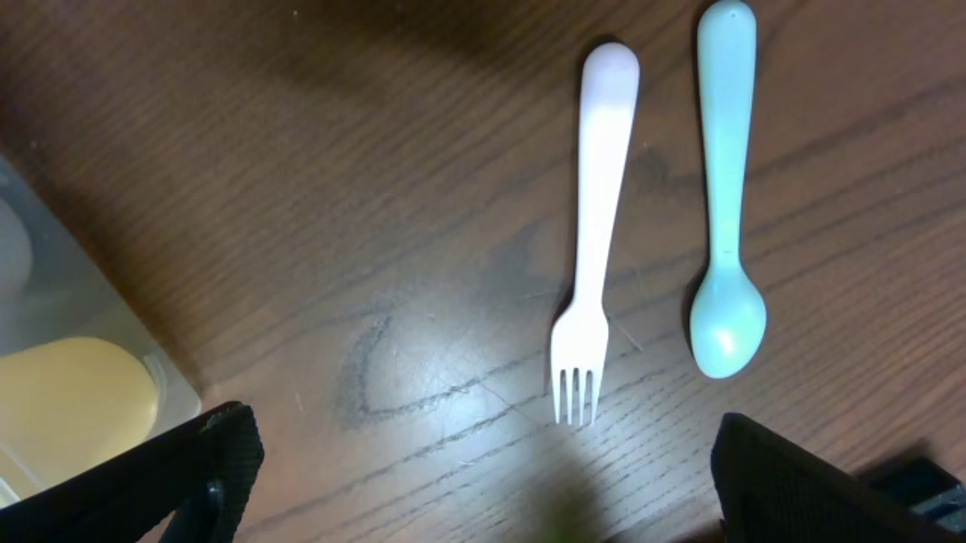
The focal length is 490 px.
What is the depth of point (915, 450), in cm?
24.2
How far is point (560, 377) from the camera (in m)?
0.226
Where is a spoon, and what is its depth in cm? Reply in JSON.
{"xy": [729, 317], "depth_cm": 21.1}
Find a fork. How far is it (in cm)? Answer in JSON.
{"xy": [612, 73], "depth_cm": 18.7}
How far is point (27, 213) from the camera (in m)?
0.203
